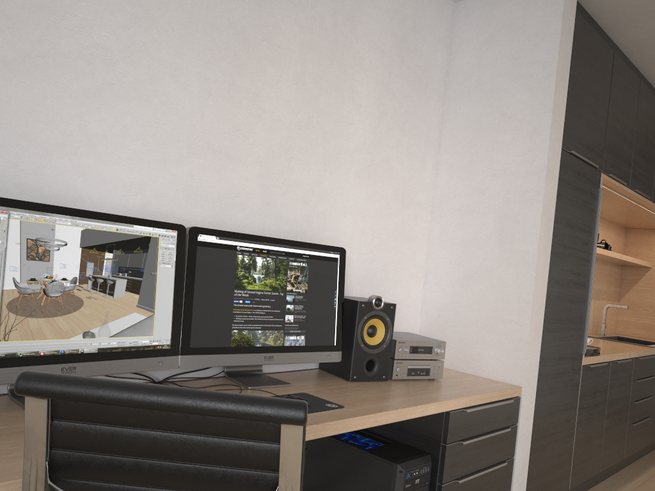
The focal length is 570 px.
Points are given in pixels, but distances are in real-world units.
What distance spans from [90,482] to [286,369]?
1.39 meters

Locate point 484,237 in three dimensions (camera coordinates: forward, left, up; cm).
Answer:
(282, -78, 4)

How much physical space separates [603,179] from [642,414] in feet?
6.37

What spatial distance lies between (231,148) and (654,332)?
187 inches

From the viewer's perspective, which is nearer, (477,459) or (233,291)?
(233,291)

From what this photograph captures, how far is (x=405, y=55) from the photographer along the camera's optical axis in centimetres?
279

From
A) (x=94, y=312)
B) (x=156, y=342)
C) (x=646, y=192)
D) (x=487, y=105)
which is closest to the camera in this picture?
(x=94, y=312)

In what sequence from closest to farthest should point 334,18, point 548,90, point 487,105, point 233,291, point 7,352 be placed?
point 7,352 → point 233,291 → point 334,18 → point 548,90 → point 487,105

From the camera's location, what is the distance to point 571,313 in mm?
2996

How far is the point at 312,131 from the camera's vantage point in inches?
93.3

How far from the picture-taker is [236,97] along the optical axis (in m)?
2.08

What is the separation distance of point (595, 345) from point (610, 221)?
1.60 meters

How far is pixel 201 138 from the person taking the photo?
198 cm

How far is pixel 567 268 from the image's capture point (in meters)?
2.92

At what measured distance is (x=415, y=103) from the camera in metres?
2.88

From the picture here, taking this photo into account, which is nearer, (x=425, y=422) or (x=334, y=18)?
(x=425, y=422)

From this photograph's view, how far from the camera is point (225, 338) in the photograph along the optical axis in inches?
76.0

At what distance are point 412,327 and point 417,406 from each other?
1008mm

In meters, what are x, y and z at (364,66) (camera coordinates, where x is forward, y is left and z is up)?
(2.58, -0.17, 0.81)

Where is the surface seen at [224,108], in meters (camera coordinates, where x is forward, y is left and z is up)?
(2.04, 0.37, 0.49)

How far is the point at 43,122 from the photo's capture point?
1.60 m

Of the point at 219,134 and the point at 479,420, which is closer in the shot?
the point at 219,134

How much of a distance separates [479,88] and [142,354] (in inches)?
84.2
